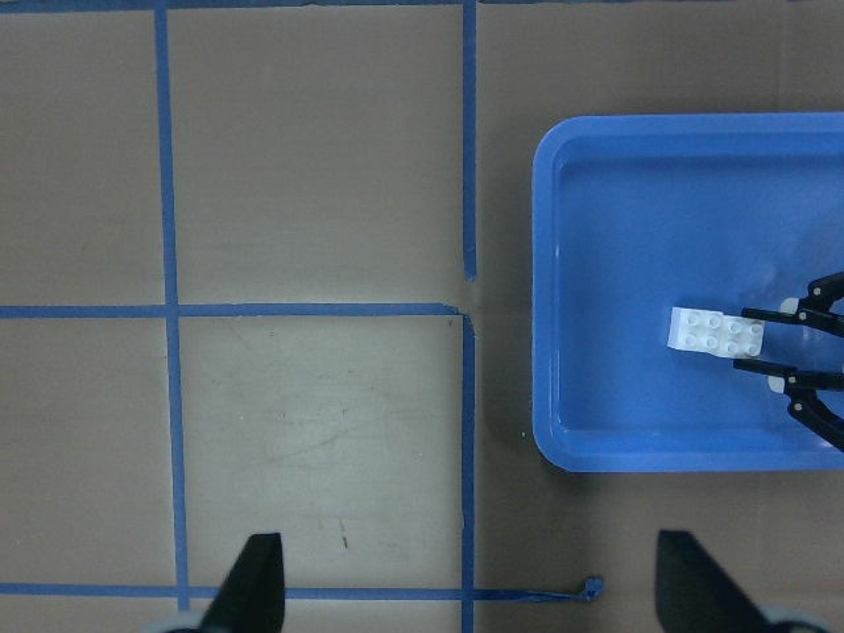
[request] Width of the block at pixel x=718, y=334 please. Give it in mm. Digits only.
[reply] 33
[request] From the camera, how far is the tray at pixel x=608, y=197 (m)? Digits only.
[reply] 0.479
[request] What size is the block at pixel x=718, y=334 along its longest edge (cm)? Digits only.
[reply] 6.9
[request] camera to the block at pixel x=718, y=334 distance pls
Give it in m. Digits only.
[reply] 0.467
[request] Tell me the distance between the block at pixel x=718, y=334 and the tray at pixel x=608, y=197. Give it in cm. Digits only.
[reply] 13.4
